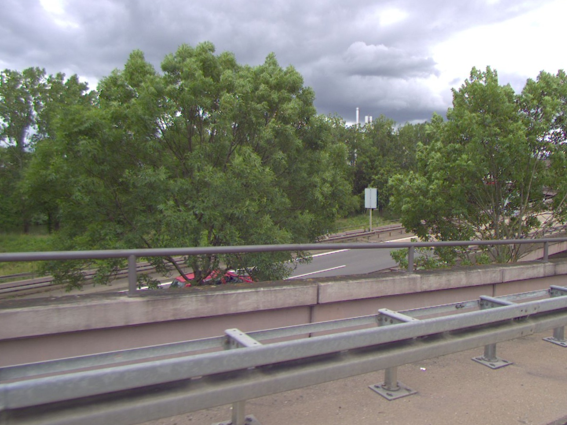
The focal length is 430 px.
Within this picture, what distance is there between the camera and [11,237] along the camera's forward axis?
49050mm

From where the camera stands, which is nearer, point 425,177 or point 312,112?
point 312,112

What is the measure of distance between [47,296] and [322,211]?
49.0 ft

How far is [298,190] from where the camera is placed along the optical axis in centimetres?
1062

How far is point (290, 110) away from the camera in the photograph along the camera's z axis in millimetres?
9446

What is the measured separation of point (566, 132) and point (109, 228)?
43.1 feet

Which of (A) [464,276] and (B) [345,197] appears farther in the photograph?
(B) [345,197]

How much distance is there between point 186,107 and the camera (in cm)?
1042

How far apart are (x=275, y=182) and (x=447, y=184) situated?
7187mm

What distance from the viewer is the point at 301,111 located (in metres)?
10.6

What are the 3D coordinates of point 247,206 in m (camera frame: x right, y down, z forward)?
(-0.67, -0.12, 8.18)

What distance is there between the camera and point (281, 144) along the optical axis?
11.4 m

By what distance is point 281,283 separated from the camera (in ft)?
29.7

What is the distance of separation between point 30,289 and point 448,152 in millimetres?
19892

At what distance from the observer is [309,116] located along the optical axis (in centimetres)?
1000

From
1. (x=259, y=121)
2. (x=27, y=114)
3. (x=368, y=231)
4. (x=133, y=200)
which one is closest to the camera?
(x=259, y=121)

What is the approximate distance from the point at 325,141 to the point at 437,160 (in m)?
3.90

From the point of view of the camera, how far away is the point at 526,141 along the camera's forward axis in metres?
11.8

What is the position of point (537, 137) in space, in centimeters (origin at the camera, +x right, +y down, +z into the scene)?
(783, -222, 1300)

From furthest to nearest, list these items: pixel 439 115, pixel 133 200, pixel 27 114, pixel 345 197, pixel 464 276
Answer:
1. pixel 27 114
2. pixel 439 115
3. pixel 345 197
4. pixel 133 200
5. pixel 464 276

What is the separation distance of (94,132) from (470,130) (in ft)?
33.1

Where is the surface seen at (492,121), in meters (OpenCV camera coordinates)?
(5.70, -2.38, 11.56)

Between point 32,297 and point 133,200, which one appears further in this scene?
point 32,297
